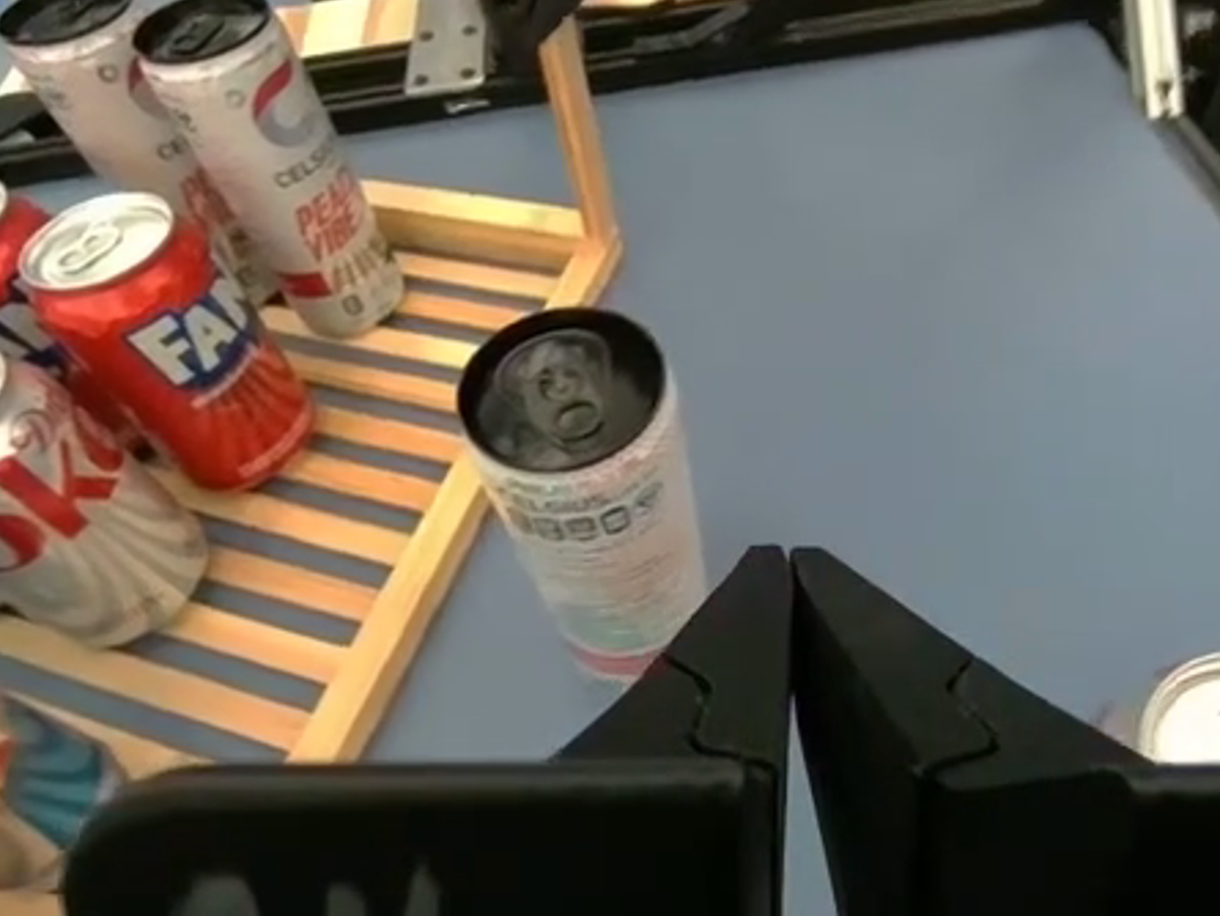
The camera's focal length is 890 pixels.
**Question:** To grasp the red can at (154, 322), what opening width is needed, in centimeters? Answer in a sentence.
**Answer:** For the red can at (154, 322), the width is 6 centimeters.

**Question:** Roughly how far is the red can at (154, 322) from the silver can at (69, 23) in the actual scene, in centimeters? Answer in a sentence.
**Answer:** Taking depth into account, the red can at (154, 322) and the silver can at (69, 23) are 14 centimeters apart.

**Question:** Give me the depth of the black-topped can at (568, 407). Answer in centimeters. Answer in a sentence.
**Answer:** Measured from the camera, the black-topped can at (568, 407) is 22 centimeters away.

